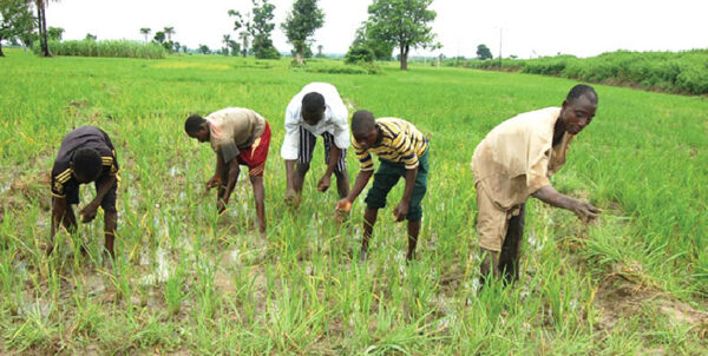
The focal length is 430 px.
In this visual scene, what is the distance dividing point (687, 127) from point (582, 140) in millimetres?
3004

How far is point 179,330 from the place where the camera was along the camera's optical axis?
2.07 m

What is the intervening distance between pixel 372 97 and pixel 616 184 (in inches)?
266

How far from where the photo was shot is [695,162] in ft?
16.4

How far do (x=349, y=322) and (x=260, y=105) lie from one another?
6288mm

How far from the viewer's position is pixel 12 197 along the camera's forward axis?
3434mm

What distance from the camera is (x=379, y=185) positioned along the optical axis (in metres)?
2.82

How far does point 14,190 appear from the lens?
3527mm

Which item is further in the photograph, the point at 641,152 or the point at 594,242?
the point at 641,152

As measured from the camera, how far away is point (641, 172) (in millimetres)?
4383

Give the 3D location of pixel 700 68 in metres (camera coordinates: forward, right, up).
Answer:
(16.78, 13.51, 4.26)

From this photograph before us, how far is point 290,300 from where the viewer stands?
7.49 feet

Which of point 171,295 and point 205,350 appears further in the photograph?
point 171,295

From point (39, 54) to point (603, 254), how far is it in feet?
104

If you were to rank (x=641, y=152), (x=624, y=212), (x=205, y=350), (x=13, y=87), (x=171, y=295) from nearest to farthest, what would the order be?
1. (x=205, y=350)
2. (x=171, y=295)
3. (x=624, y=212)
4. (x=641, y=152)
5. (x=13, y=87)

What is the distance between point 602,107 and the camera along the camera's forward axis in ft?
32.8

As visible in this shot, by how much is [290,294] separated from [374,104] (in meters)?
6.94

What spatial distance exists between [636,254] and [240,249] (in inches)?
102

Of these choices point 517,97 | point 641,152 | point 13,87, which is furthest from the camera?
point 517,97

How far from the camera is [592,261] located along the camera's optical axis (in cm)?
287

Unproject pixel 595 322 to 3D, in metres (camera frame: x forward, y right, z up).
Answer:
(2.26, 1.27, -0.76)

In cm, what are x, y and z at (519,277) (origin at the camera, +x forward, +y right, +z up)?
(273, 105, -63)

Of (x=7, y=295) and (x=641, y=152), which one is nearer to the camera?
(x=7, y=295)
